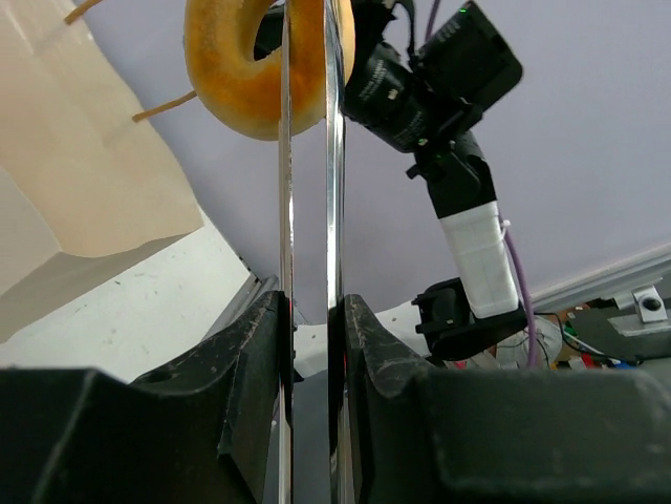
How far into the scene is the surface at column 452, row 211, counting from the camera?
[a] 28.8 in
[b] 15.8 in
[b] 15.8 in
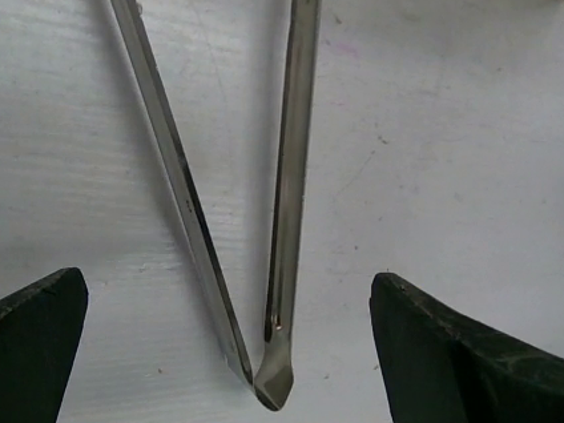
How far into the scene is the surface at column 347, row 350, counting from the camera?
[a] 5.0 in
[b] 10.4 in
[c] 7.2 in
[b] 10.4 in
